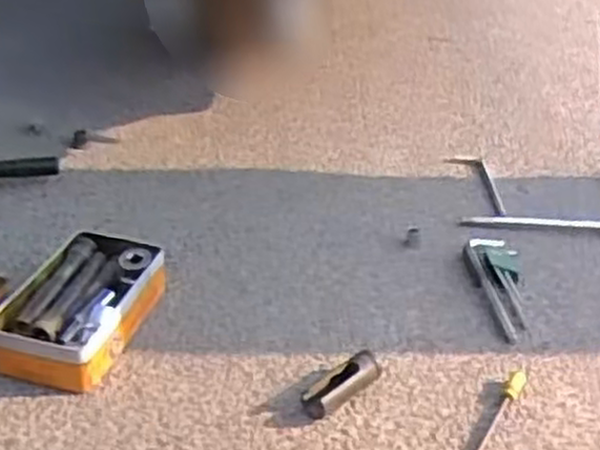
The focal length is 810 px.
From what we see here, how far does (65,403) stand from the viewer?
0.700 m

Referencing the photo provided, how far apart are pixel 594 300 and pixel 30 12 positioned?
3.270 feet

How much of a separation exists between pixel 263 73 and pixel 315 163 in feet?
0.752

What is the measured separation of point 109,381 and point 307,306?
212 millimetres

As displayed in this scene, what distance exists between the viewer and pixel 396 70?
134.8cm

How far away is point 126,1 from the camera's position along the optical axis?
4.373ft

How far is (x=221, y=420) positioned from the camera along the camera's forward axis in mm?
690

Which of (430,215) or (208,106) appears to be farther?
(208,106)

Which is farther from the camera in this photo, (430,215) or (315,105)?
(315,105)

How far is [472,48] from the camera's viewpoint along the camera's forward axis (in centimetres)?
146.1

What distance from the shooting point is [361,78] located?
130.4cm

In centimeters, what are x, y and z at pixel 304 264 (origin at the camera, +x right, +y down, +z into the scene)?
(0.5, 4.3, 88.7)

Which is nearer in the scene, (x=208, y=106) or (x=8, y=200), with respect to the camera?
(x=8, y=200)

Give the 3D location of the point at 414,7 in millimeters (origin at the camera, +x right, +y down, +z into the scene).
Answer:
(233, -441, 1632)

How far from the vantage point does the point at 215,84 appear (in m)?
1.189

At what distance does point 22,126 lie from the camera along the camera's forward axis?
1.091 m

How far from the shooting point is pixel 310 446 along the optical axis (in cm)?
67.0

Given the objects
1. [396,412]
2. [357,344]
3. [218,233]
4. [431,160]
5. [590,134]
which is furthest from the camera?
[590,134]

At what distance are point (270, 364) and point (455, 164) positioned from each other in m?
0.468

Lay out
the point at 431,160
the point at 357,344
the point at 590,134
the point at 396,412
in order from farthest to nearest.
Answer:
1. the point at 590,134
2. the point at 431,160
3. the point at 357,344
4. the point at 396,412

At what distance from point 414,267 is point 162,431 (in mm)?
348

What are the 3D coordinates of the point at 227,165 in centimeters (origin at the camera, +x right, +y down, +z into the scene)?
(-9.5, -7.8, 105.9)

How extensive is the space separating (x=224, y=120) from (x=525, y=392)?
0.610m
